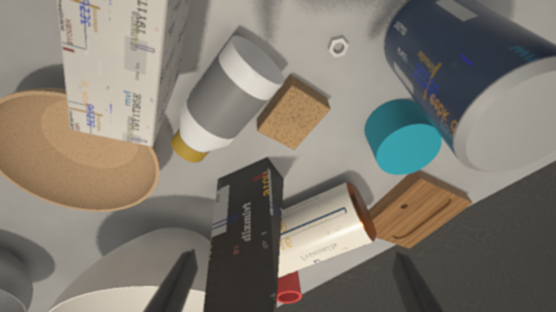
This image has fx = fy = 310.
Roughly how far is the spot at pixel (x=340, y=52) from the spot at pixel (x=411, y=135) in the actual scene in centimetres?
8.7 cm.

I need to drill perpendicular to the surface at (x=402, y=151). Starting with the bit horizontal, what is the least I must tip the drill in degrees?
90°.

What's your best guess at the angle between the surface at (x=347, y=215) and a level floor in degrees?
55°.

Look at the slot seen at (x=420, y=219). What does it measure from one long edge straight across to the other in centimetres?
2.5 cm.

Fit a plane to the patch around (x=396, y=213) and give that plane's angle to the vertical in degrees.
89°.

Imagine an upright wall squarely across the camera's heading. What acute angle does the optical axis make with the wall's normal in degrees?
50°.

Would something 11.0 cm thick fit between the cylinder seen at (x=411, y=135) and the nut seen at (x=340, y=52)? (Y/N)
N.

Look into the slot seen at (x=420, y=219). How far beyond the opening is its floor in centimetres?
0.4 cm.

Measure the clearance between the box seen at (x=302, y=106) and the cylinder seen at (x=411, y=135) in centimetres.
4.6 cm.

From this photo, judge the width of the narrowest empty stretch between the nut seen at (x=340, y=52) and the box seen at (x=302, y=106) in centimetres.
3.1 cm.

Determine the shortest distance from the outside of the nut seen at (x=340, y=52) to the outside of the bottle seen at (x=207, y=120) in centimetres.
3.9 cm.

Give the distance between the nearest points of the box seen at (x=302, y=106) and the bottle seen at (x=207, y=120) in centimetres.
0.9 cm.

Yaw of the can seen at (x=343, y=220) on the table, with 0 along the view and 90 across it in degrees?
63°.

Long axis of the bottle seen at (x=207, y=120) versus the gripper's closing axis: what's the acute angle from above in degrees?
49°.

